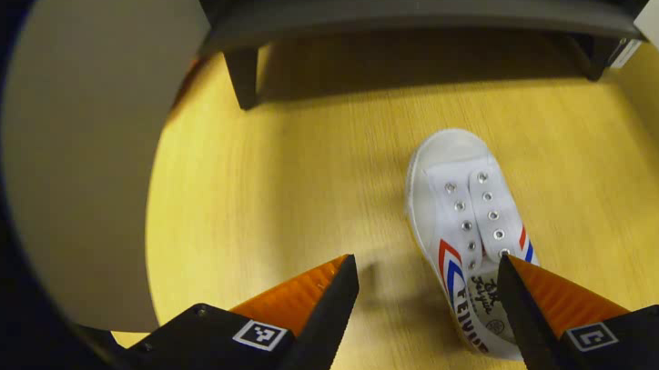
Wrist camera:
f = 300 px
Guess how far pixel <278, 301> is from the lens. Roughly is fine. Around 5 inches.
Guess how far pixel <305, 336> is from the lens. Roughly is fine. Around 4 inches.
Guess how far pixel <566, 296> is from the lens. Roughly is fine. Around 3 inches.
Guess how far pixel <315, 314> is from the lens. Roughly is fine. Around 4 inches.
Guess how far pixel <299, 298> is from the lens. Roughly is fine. Around 5 inches.
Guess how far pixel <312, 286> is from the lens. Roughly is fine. Around 5 inches.
